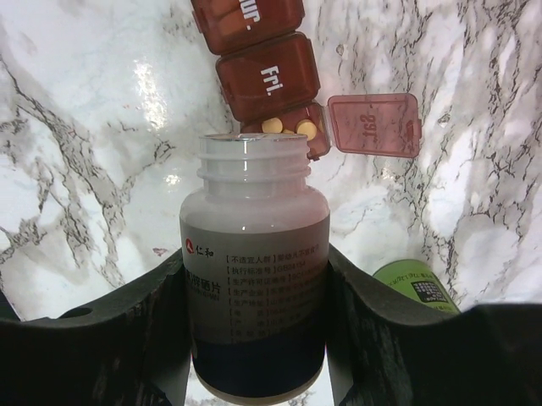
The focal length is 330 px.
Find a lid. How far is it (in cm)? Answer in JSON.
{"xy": [232, 25], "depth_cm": 12.6}
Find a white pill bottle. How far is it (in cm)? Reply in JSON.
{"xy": [255, 227], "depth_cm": 9.2}
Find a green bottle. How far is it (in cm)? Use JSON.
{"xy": [409, 277], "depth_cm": 21.7}
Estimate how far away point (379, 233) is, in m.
0.217
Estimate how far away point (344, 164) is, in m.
0.188
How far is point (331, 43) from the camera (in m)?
0.154
